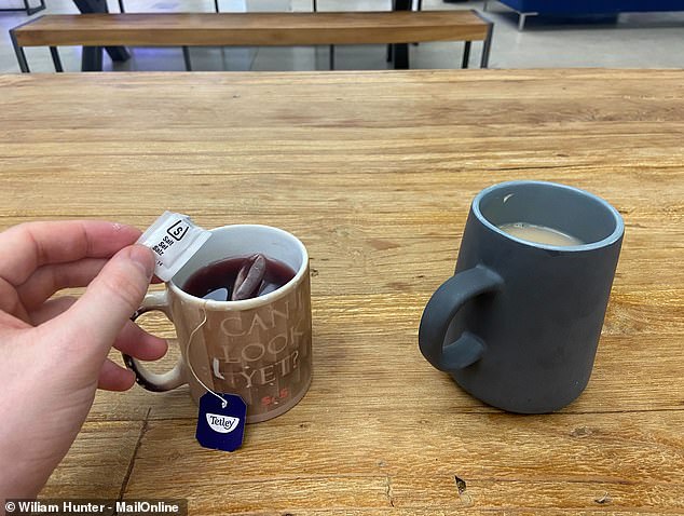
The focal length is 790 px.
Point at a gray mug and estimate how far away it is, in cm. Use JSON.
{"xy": [524, 298], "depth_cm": 41.6}
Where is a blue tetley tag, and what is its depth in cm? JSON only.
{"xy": [221, 421], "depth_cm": 43.9}
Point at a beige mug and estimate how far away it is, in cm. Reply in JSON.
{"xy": [238, 328], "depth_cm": 41.5}
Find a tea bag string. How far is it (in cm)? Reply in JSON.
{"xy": [190, 362], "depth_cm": 43.8}
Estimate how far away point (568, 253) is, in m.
0.402
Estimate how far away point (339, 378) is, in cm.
48.5
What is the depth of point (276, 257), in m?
0.467
